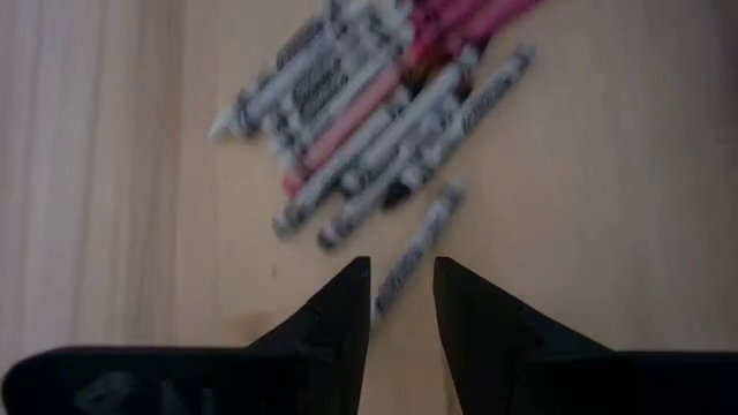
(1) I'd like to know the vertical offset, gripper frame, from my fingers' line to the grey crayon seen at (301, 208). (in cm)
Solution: 0.4 up
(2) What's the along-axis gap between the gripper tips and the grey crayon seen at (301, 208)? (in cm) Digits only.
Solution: 4.9
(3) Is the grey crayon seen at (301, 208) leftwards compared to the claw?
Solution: yes
